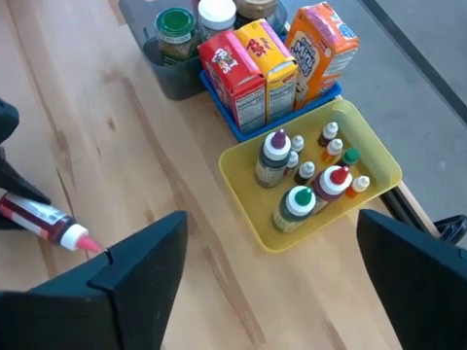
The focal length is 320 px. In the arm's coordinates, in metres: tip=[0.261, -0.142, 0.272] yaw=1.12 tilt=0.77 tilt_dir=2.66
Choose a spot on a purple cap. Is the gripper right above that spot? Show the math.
Purple cap: pixel (278, 140)
Going straight down, the gripper lands at: (251, 287)
Error right in the image ≈ 0.024 m
Error up in the image ≈ 0.134 m
Image right, in the arm's axes = (cos(yaw), sin(yaw)) = (cos(1.12), sin(1.12)) = (0.436, 0.900)
Image up, in the arm's axes = (-sin(yaw), cos(yaw)) = (-0.900, 0.436)
Move = error right * image right + error up * image up = 0.024 * (0.436, 0.900) + 0.134 * (-0.900, 0.436) = (-0.110, 0.080) m
Goal = tip + move = (0.261, -0.142) + (-0.110, 0.080) = (0.151, -0.062) m
Distance to move = sqrt((-0.110)^2 + 0.080^2) = 0.136 m
Lined up (within 0.02 m)? 0.136 >= 0.02, so no
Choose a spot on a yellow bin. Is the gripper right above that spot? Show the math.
Yellow bin: pixel (257, 199)
Going straight down, the gripper lands at: (251, 287)
Error right in the image ≈ 0.008 m
Error up in the image ≈ 0.108 m
Image right, in the arm's axes = (cos(yaw), sin(yaw)) = (cos(1.12), sin(1.12)) = (0.436, 0.900)
Image up, in the arm's axes = (-sin(yaw), cos(yaw)) = (-0.900, 0.436)
Move = error right * image right + error up * image up = 0.008 * (0.436, 0.900) + 0.108 * (-0.900, 0.436) = (-0.094, 0.054) m
Goal = tip + move = (0.261, -0.142) + (-0.094, 0.054) = (0.167, -0.088) m
Distance to move = sqrt((-0.094)^2 + 0.054^2) = 0.108 m
Lined up (within 0.02 m)? 0.108 >= 0.02, so no
